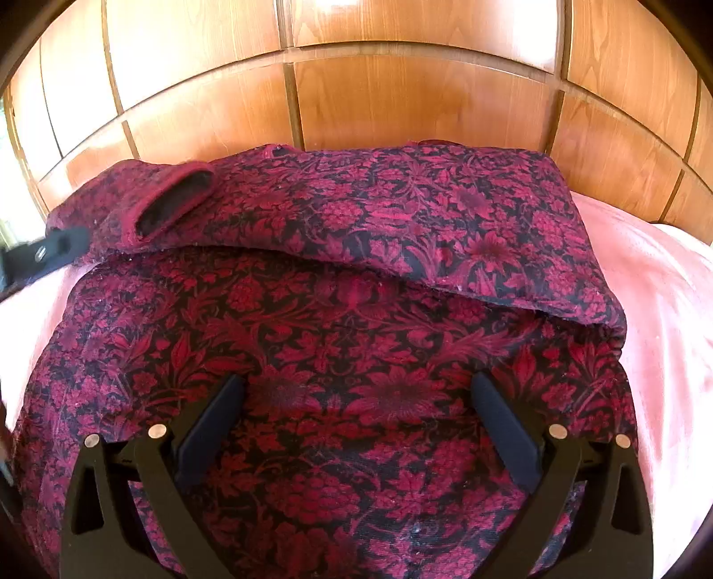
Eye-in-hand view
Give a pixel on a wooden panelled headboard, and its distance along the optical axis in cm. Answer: column 401, row 89, 29.0 centimeters
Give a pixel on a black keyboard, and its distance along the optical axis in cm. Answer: not in view
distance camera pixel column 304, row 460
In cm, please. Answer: approx. 10.7 centimeters
